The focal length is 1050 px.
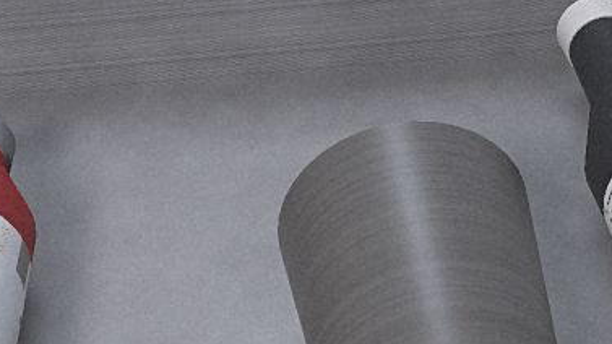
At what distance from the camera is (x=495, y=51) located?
0.49 metres

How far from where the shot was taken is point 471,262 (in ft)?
0.90

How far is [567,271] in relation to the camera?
376 millimetres

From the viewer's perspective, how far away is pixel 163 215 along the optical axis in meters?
0.41

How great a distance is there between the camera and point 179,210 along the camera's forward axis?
0.41 meters
